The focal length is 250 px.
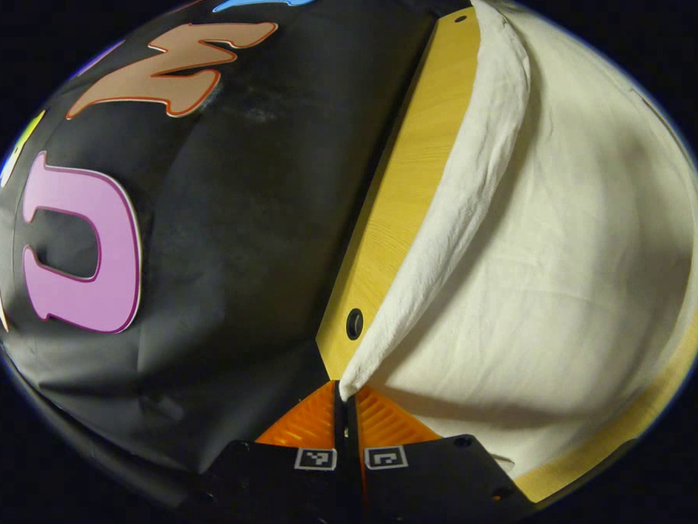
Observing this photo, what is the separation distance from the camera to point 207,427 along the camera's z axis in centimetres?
32.6

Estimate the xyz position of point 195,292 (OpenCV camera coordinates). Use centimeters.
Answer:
(-22.4, 4.8, 30.9)

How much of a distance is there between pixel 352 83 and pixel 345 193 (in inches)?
9.05

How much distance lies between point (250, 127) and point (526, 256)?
14.08 inches

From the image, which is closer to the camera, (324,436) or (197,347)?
(324,436)

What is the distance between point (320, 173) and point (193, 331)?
343 millimetres

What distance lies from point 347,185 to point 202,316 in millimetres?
331

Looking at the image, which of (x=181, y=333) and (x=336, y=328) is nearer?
(x=181, y=333)

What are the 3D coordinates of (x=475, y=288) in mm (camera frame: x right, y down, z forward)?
(85, 20, 150)

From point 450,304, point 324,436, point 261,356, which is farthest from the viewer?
point 261,356

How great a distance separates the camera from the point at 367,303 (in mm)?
359

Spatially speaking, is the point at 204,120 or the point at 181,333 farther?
the point at 181,333

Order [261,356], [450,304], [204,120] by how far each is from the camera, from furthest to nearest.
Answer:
[261,356] → [204,120] → [450,304]

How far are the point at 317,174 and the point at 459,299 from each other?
0.983 feet

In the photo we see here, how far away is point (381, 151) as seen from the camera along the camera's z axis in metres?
0.414

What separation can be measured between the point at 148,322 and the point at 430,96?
62.1cm

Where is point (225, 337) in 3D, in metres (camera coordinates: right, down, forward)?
(-0.204, 0.140, 0.355)

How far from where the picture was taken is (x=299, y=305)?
0.426 metres

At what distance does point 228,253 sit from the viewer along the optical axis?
32.1cm

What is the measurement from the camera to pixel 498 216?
0.453 feet

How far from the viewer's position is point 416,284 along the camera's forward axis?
0.114 metres

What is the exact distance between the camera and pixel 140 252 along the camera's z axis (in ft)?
0.804

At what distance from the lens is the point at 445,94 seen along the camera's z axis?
0.282 meters
